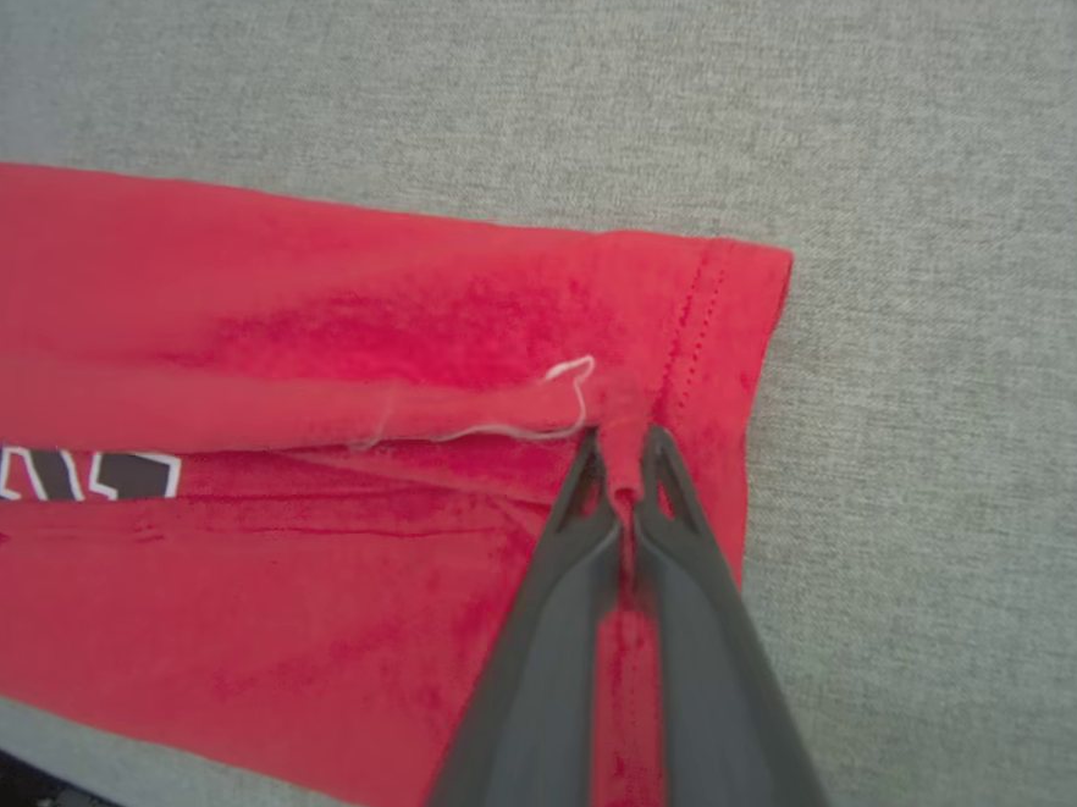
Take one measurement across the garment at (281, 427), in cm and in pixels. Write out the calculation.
Physical size: about 14.1 cm
Endpoints: (245, 766), (306, 202)
Apparent size = sqrt((306 - 245)^2 + (766 - 202)^2) = 567 px
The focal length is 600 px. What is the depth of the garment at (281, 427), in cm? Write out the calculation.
Distance from the camera = focal length * physical size / apparent size = 600 * 14.1 / 567 = 14.9 cm
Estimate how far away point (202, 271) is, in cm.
15.8
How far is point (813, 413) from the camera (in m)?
0.129
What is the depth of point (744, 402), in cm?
12.4
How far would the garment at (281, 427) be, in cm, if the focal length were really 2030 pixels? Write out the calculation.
Distance from the camera = focal length * physical size / apparent size = 2030 * 14.1 / 567 = 50.5 cm
